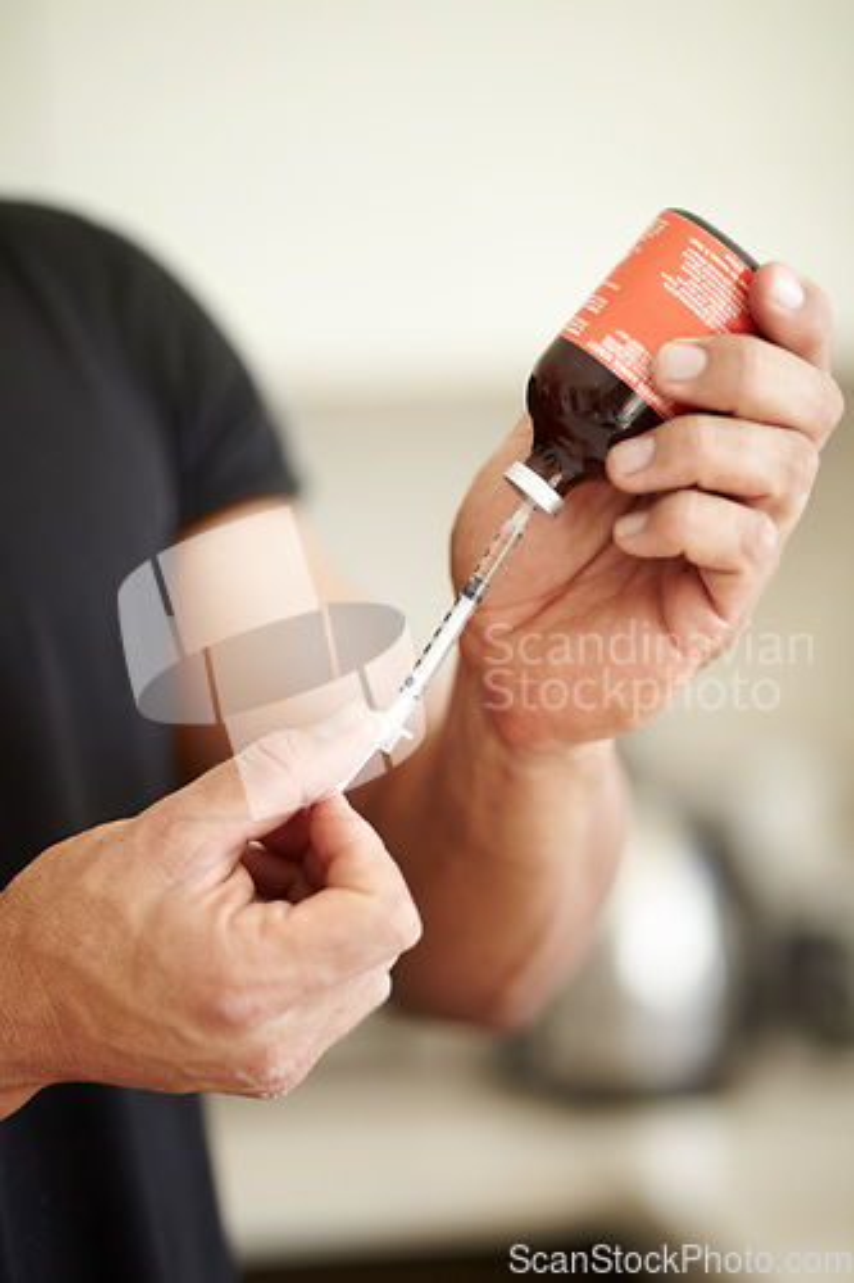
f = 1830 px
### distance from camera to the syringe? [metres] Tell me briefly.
Estimated at 0.506 m.

